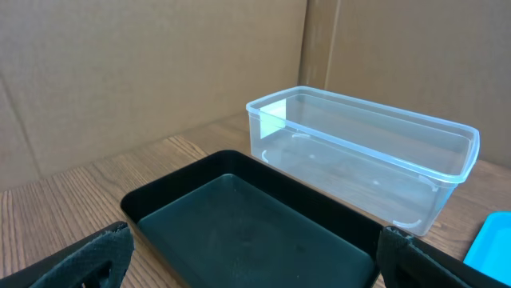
gripper pushed 0.4 metres where it points... still short of the black tray at (254, 232)? (yes/no)
No.

